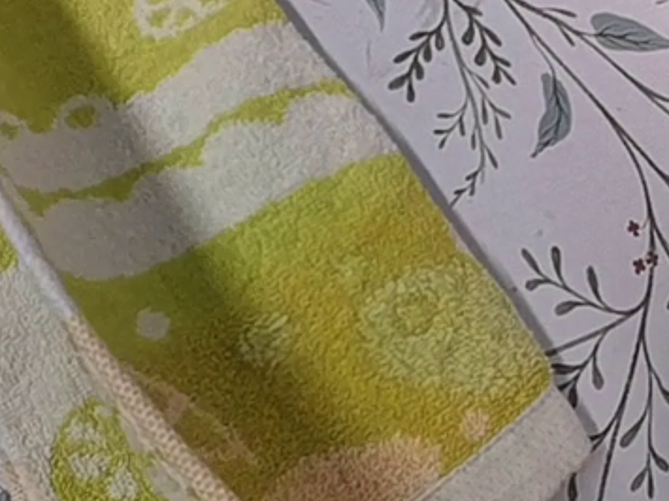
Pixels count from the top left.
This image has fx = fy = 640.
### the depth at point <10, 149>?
around 15.1 centimeters

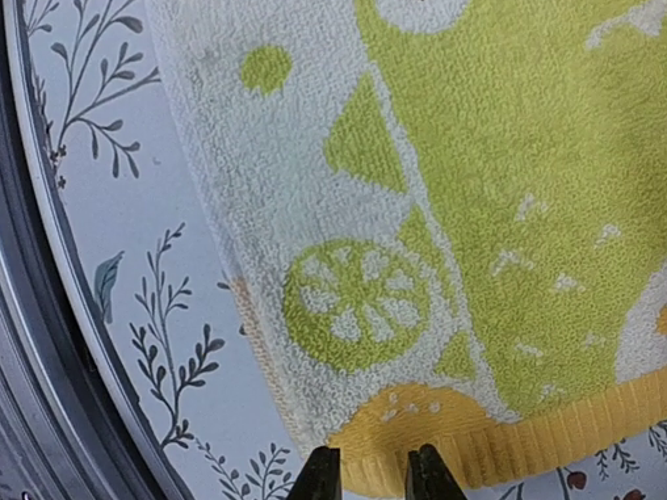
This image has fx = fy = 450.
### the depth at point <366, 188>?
around 10.7 centimeters

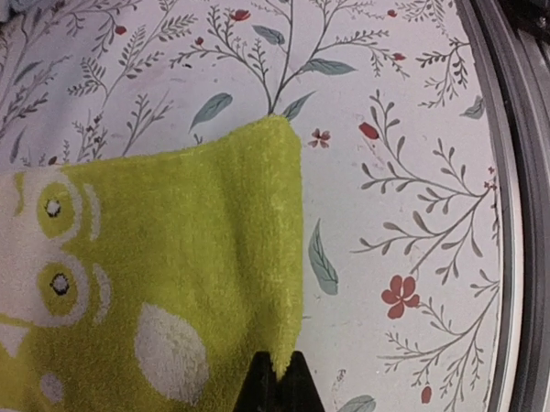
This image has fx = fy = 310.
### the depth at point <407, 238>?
around 13.2 centimeters

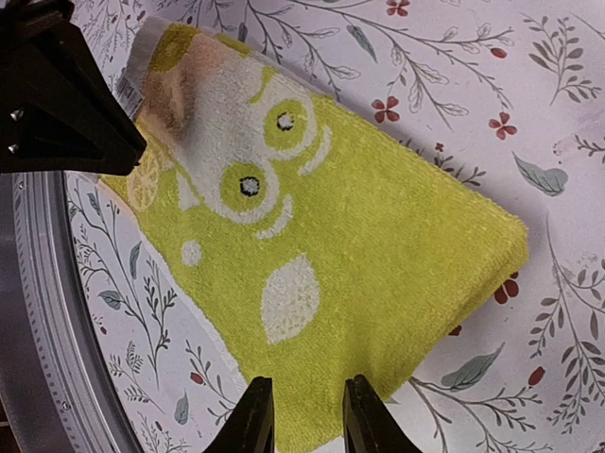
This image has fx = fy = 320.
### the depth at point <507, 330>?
around 11.4 centimeters

